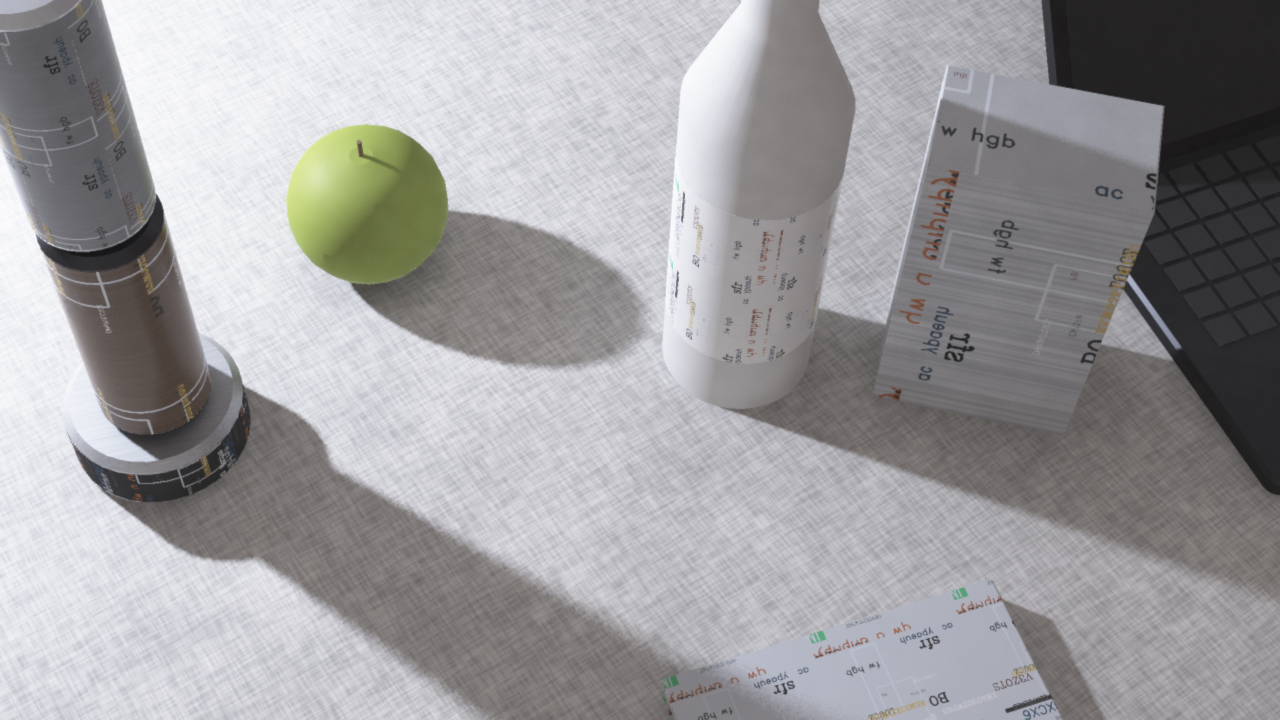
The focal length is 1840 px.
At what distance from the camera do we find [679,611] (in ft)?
2.825

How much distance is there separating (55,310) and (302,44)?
0.724 feet

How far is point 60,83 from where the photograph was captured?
2.221 feet

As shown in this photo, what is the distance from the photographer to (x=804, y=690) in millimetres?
825

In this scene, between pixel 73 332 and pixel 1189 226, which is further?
pixel 1189 226

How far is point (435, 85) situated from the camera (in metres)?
1.047

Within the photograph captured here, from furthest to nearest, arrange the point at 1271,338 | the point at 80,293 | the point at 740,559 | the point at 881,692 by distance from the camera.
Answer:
the point at 1271,338, the point at 740,559, the point at 881,692, the point at 80,293

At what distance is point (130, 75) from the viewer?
1.044 m

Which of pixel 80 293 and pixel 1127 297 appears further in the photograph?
pixel 1127 297

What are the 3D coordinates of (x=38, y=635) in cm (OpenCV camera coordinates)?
(-27.6, 12.6, 84.4)

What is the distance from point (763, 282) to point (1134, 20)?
286 millimetres

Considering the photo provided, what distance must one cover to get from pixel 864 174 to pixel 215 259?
355 millimetres

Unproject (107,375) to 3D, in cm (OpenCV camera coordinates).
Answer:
(-23.8, 0.7, 82.3)

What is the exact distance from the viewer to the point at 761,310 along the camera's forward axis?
859 millimetres

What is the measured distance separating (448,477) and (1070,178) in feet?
1.077

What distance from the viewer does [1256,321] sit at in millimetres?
953

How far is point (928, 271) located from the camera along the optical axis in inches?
33.26

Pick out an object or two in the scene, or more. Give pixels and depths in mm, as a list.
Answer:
- box [1017, 247]: 817 mm
